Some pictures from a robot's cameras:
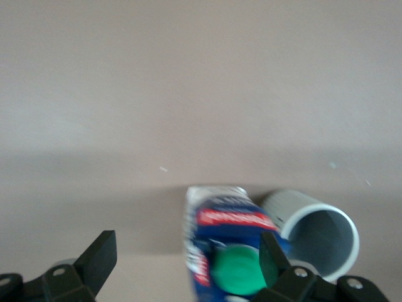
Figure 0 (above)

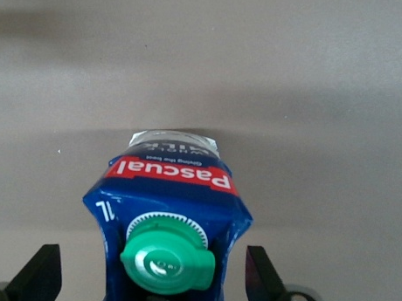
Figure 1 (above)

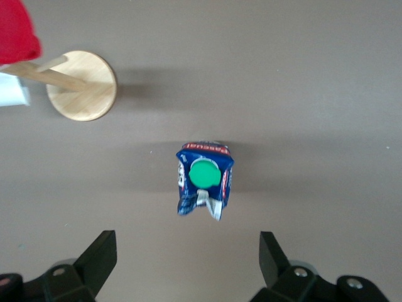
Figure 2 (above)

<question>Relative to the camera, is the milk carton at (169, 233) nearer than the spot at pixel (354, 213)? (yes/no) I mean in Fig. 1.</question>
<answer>Yes</answer>
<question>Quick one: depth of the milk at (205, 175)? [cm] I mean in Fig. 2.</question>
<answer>27.3</answer>
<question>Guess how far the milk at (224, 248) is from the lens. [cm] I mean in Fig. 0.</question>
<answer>19.5</answer>
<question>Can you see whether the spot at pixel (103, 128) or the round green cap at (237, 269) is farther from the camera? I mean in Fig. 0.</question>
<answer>spot at pixel (103, 128)</answer>
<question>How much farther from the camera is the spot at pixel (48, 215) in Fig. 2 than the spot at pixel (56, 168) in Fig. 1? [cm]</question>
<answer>17.3</answer>
